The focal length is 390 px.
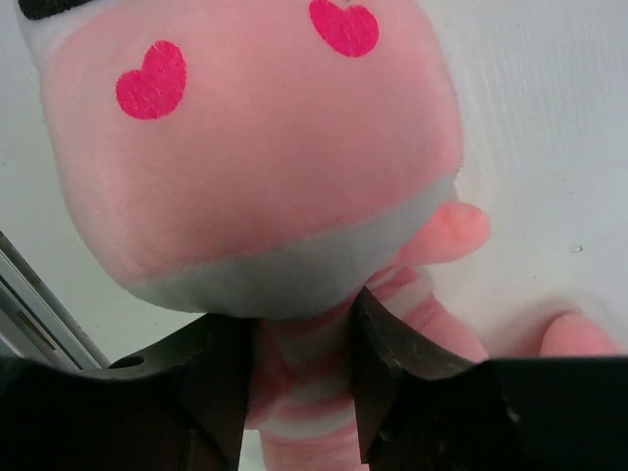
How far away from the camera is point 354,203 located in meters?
0.093

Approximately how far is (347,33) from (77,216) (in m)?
0.079

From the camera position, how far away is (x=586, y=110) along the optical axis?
148 mm

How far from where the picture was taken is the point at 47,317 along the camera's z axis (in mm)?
195

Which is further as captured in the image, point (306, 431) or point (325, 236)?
point (306, 431)

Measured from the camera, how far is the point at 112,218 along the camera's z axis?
0.089 metres

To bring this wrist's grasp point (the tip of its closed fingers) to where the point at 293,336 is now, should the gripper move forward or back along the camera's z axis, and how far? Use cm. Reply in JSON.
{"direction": "back", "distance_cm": 3.4}

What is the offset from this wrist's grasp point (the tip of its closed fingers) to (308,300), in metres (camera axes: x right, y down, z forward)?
(0.003, -0.003, -0.046)

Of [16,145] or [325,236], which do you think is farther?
[16,145]

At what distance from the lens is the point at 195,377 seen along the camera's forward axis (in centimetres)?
6.9

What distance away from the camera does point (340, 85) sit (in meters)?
0.091

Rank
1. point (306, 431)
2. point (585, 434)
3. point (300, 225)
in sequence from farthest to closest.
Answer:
point (306, 431), point (300, 225), point (585, 434)

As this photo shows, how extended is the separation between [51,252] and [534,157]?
0.709ft

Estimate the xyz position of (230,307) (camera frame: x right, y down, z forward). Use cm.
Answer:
(-2.2, 1.8, 10.1)

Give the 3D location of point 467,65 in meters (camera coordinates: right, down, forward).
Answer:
(0.056, -0.064, 0.142)

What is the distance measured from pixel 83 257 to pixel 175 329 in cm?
5.5

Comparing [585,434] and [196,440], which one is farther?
[196,440]

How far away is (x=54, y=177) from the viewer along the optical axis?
163mm

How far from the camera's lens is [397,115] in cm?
9.6

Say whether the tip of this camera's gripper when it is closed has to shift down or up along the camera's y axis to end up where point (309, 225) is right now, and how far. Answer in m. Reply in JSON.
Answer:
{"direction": "up", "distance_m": 0.022}

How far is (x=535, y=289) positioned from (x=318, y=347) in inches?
4.80

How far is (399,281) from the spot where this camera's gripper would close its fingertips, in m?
0.039

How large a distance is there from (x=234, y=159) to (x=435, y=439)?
66mm

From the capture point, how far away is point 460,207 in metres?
0.156

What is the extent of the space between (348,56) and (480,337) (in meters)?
0.157

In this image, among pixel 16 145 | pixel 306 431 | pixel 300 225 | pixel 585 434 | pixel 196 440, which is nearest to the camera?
pixel 585 434

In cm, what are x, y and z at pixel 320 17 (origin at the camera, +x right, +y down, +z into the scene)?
(0.1, -5.2, 9.0)
